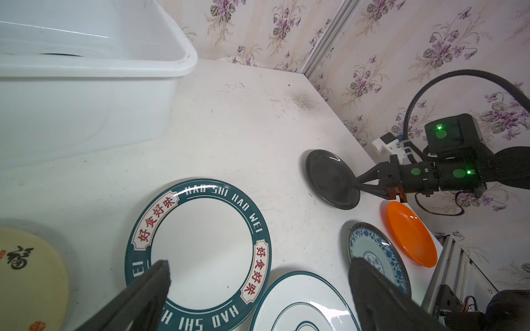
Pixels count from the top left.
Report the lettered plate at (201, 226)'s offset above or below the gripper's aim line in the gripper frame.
Down by 10.4 cm

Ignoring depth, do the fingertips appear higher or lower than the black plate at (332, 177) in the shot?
Lower

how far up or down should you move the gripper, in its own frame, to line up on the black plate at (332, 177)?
Down by 15.0 cm

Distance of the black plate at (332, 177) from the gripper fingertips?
About 40.6 cm

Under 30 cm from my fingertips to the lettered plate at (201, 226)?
Yep

